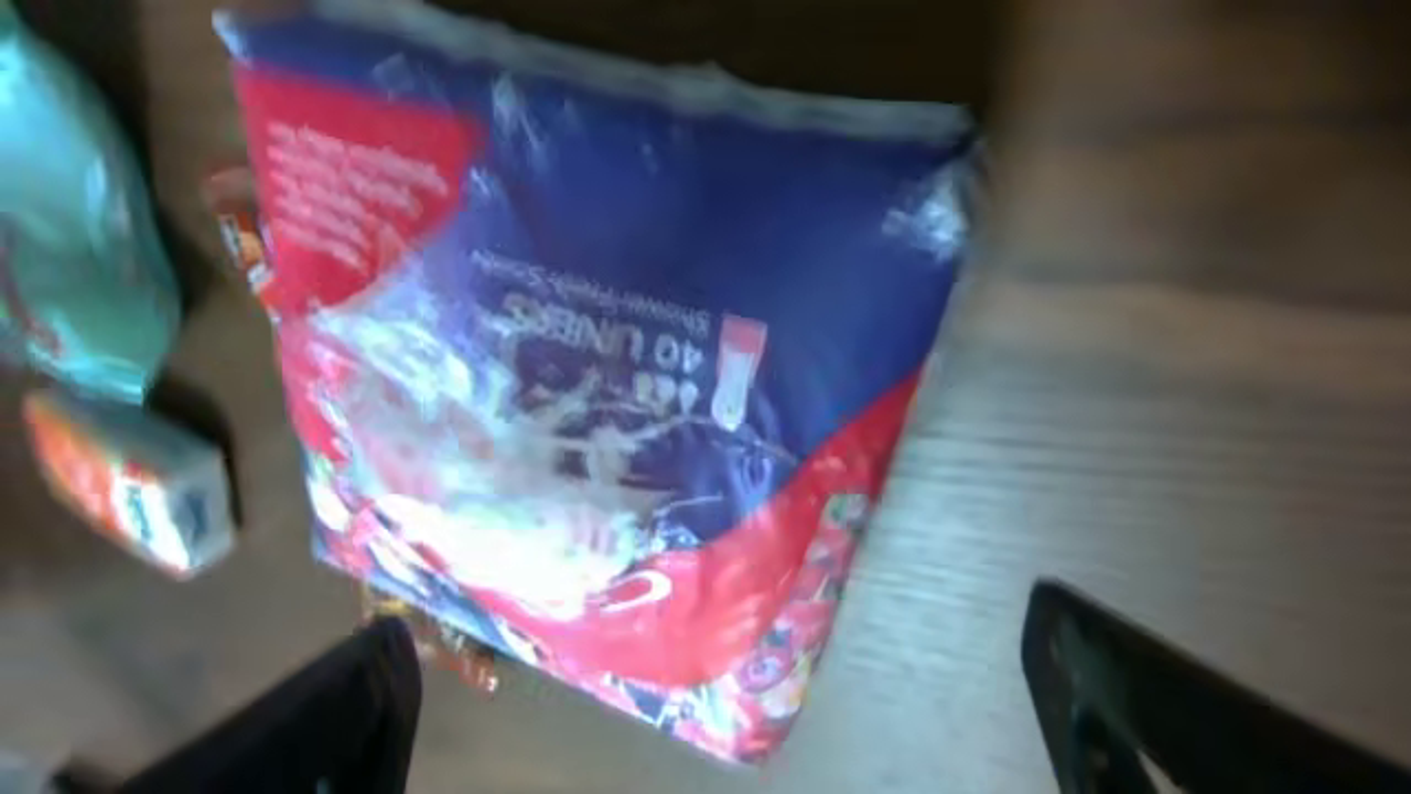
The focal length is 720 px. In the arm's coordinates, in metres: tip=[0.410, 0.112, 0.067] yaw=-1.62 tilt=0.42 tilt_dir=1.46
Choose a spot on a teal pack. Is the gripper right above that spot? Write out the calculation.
Teal pack: at (91, 301)
Going straight down, the gripper lands at: (771, 540)
Offset right in the picture ≈ -0.225 m
Offset up in the picture ≈ 0.011 m
Picture right, in the arm's axes = (cos(yaw), sin(yaw)) = (cos(-1.62), sin(-1.62)) = (-0.049, -0.999)
Picture up, in the arm's axes = (-sin(yaw), cos(yaw)) = (0.999, -0.049)
Move = offset right * picture right + offset up * picture up = -0.225 * (-0.049, -0.999) + 0.011 * (0.999, -0.049) = (0.022, 0.224) m
Goal = tip + move = (0.410, 0.112) + (0.022, 0.224) = (0.432, 0.336) m
Length of the move = sqrt(0.022^2 + 0.224^2) = 0.225 m
Lined up (within 0.02 m)? 0.225 >= 0.02, so no
